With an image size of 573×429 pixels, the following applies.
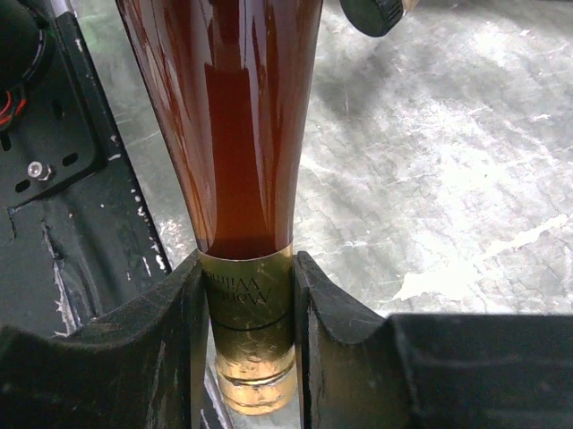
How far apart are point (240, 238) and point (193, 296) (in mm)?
21

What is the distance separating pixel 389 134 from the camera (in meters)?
0.208

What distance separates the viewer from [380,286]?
0.644 feet

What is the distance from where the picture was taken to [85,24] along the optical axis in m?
0.253

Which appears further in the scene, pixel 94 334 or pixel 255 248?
pixel 255 248

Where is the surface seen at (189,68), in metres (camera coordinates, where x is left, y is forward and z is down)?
(0.022, 0.085, -0.033)

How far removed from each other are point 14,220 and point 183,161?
19.1 cm

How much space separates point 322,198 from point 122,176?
120mm

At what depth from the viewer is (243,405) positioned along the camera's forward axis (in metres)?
0.131

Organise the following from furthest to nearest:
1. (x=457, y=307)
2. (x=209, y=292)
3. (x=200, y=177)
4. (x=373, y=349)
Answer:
(x=457, y=307) > (x=209, y=292) > (x=200, y=177) > (x=373, y=349)

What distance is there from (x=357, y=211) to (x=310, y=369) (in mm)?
121

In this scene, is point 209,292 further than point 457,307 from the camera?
No

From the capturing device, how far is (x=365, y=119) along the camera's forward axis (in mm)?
212

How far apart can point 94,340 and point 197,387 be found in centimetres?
5.7

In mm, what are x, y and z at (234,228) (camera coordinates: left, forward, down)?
(15, 108, 4)

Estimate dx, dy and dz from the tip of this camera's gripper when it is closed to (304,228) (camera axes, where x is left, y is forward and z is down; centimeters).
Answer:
(-2.2, 5.8, -1.1)

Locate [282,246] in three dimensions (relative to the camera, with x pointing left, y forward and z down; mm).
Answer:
(1, 118, 10)

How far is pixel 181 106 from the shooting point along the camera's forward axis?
9.1 cm

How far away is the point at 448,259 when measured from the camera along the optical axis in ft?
0.635

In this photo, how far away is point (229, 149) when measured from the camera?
96mm

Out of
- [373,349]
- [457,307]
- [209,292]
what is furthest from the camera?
[457,307]

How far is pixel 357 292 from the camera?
19.8 centimetres

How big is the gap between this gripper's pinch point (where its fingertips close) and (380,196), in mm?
86

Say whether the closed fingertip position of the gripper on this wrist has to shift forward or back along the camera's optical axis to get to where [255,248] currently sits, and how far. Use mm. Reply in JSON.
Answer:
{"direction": "back", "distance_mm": 37}

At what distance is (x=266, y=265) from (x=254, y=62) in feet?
0.188

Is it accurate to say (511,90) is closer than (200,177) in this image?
No

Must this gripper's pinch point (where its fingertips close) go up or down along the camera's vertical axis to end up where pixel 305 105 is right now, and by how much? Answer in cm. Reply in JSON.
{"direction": "up", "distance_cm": 4.8}
